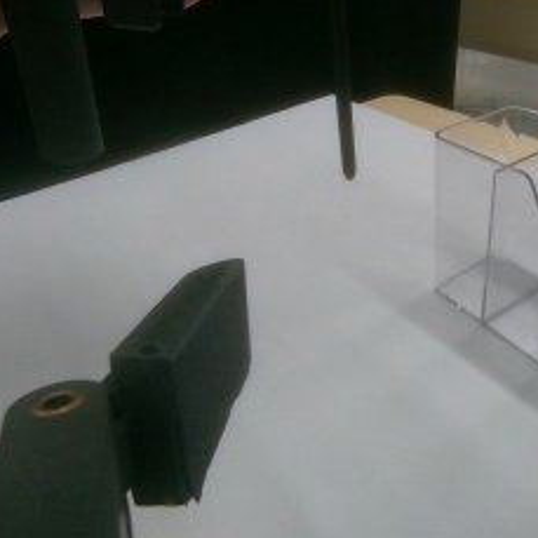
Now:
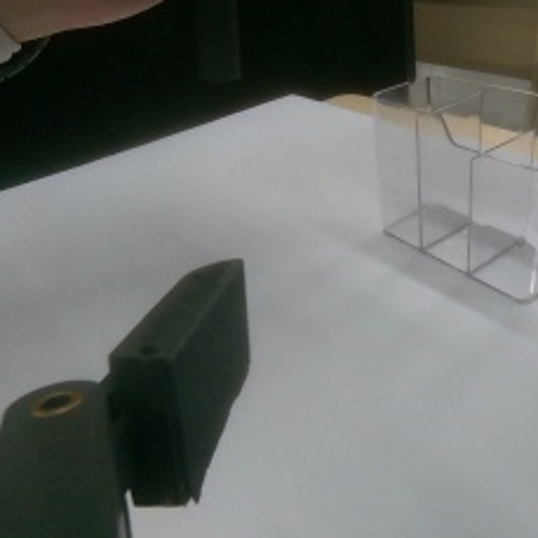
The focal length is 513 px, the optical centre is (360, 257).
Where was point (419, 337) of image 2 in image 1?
[481, 456]
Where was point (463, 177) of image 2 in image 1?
out of view
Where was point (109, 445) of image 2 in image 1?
on the gripper
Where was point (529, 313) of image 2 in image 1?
out of view
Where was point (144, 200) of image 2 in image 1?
[159, 224]
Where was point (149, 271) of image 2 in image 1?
hidden
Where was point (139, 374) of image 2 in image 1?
on the gripper
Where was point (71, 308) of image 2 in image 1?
[63, 370]
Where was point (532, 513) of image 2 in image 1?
out of view
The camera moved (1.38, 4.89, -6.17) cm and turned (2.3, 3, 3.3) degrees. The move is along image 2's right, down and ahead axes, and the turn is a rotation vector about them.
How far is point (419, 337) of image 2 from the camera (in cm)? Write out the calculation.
In image 1: (481, 456)
Lens distortion: small
Without the rotation = (481, 456) rotated by (-2.3, -3, -3.3) degrees = (467, 471)
Parallax in y = 471 - 337 = 134 px
Pixels from centre = 471 - 257 = 214 px
Depth = (focal length * move down - pixels from centre * move ahead) / parallax = (513 * 4.89 - 214 * (-6.17)) / 134 = (2508.57 - (-1320.38)) / 134 = 3828.95 / 134 = 28.6 cm
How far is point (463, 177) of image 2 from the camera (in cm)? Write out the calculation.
In image 1: out of view, so can't triangulate
Depth by eye ≈ 28.7 cm
